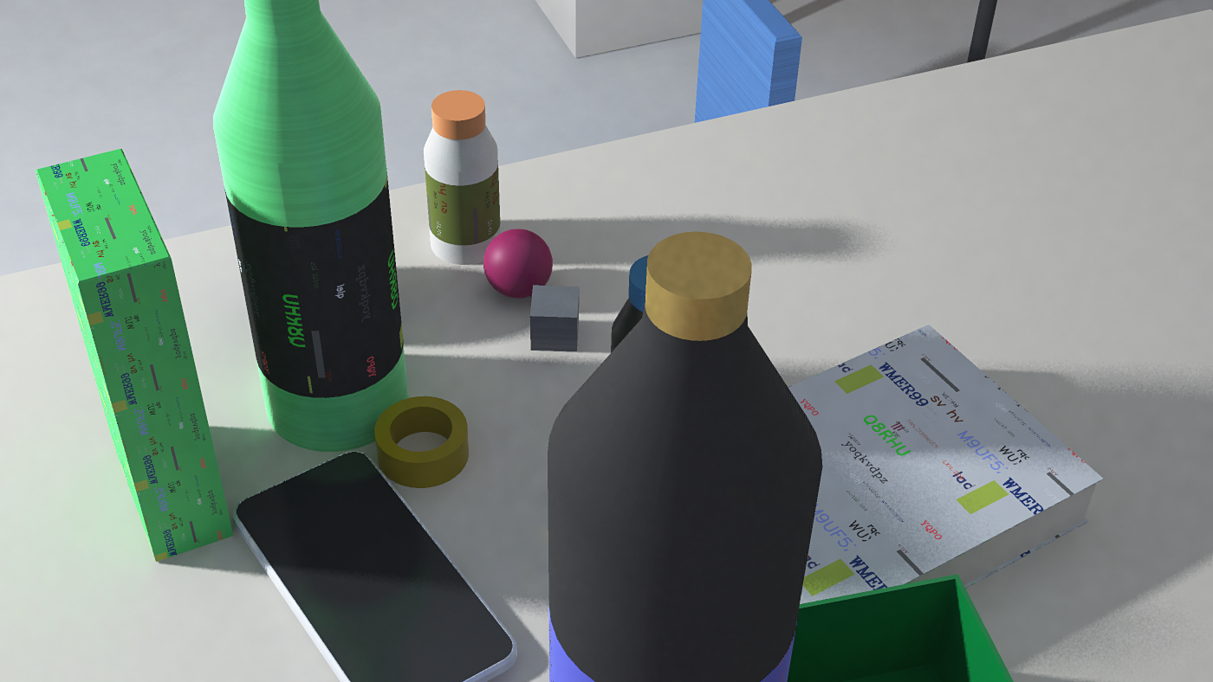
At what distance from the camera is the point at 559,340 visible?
86.5 cm

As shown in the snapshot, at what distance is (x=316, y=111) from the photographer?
2.234 feet

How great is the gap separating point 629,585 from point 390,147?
204.8cm

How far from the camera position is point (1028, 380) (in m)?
0.861

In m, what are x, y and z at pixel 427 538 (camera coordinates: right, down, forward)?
(-0.087, 0.097, 0.760)

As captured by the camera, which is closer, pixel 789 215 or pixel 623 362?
pixel 623 362

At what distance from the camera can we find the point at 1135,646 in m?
0.731

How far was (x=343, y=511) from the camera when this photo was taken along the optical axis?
30.38 inches

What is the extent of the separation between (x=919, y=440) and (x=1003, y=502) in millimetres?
53

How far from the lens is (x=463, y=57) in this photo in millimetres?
2657

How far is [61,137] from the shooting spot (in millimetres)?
2467

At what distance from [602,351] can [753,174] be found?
193 mm

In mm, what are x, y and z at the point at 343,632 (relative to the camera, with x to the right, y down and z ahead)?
(-121, 134, 718)

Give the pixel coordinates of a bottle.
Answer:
(681, 491)

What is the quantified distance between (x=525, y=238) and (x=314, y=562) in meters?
0.232

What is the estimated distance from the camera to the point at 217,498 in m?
0.747

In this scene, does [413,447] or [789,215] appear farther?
[789,215]

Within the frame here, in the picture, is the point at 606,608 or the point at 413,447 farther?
the point at 413,447

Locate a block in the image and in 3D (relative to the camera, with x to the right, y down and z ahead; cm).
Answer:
(554, 318), at (-2.8, -1.2, 85.4)
